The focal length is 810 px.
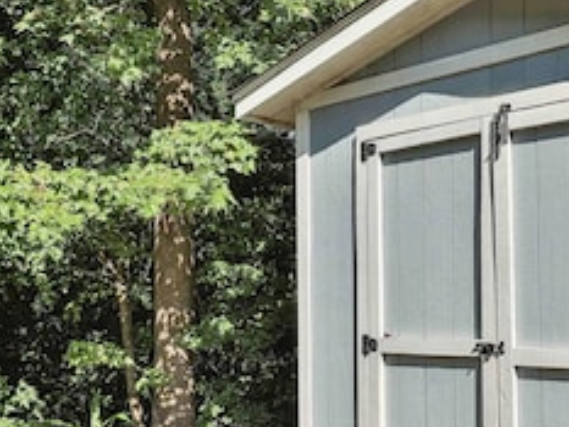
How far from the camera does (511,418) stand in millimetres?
3624

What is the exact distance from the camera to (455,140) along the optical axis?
13.3ft

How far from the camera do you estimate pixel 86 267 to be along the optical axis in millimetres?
7162

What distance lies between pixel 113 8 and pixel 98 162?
1195 mm

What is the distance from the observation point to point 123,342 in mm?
6900

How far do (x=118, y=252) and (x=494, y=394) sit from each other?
348 cm

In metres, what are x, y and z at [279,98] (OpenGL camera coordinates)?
(-0.01, 0.69, -5.18)

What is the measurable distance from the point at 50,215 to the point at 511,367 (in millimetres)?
3217

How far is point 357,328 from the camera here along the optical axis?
4599 millimetres

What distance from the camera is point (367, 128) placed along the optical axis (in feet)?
15.1

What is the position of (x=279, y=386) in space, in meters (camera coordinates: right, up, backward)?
(-0.03, -1.51, -6.92)

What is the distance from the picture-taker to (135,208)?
556cm

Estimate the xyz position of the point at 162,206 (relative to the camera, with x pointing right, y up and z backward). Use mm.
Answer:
(-809, 27, -5711)

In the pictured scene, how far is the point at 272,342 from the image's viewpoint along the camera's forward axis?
6.58m

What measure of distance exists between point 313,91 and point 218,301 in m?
2.36

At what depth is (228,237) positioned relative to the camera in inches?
270

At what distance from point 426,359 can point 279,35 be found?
3.50 metres

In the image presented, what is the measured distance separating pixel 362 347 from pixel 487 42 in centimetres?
177
